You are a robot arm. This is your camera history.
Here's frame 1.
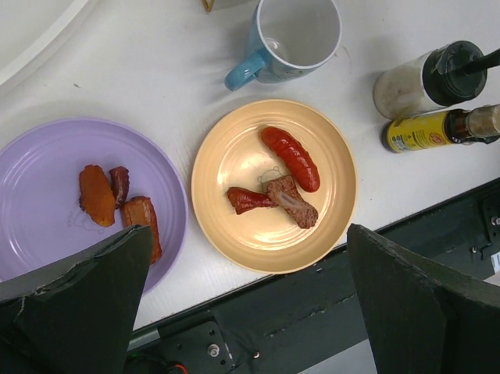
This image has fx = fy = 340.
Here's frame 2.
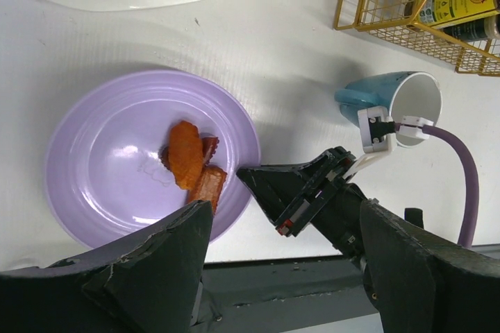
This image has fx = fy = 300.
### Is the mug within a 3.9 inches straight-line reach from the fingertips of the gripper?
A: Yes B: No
B

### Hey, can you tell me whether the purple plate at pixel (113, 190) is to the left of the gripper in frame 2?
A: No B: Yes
B

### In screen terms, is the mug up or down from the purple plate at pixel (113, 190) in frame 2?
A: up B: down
A

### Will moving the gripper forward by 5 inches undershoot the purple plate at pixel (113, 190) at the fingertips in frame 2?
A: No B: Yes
A

